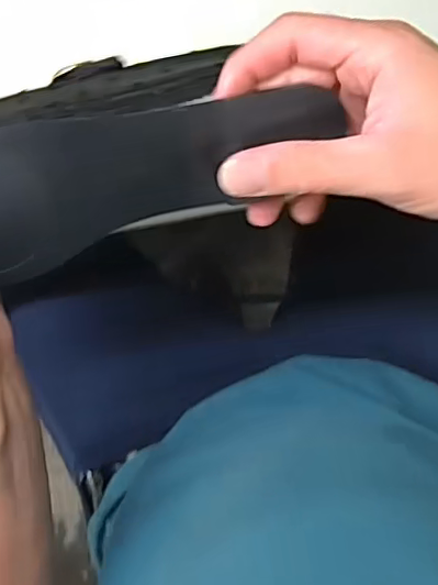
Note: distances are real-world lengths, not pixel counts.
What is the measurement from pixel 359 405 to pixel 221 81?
237mm

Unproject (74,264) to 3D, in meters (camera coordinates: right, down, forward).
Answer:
(-0.161, -0.033, 0.668)

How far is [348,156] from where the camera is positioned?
0.274 meters

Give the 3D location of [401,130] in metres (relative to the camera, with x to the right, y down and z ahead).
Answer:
(0.075, -0.070, 0.270)

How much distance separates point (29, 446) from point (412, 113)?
0.869 ft

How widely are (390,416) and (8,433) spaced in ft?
0.771

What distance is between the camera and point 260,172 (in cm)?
27.6

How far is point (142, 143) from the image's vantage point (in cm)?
28.4

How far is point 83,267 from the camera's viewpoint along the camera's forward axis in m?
0.676

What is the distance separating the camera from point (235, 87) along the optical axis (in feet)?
0.934

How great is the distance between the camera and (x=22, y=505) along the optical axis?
0.360m

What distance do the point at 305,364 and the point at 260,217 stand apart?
197 millimetres

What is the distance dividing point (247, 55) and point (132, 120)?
0.062 m

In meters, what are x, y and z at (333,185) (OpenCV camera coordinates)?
(0.048, -0.048, 0.275)

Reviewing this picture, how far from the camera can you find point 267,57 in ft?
0.916

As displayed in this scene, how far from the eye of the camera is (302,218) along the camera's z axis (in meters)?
0.320

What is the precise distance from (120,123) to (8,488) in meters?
0.210

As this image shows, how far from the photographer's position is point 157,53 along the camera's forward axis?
0.438 meters
